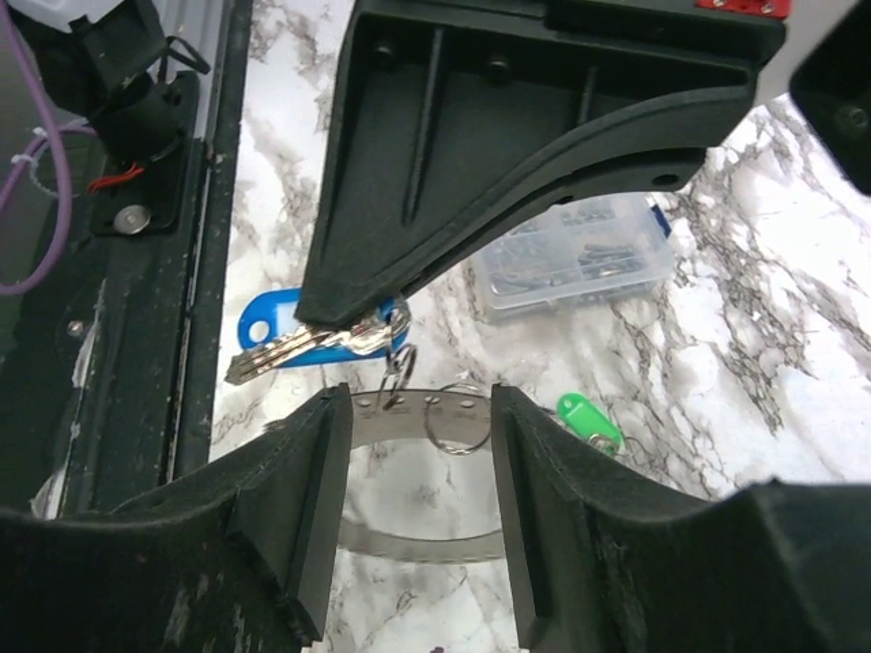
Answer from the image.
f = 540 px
<question>A mislabeled point sits on the blue-headed key @ x=272, y=320 although it was supposed to mark the green-headed key @ x=588, y=418. Is the mistake an offset to the left or right?</question>
<answer>left</answer>
<question>In 'from the camera, the blue-headed key @ x=272, y=320 is on the ___ of the green-headed key @ x=588, y=418', which option is correct, left or right?</question>
<answer>left</answer>
<question>Would it be accurate to say the green-headed key @ x=588, y=418 is farther from the camera than the blue-headed key @ x=272, y=320?</question>
<answer>yes</answer>
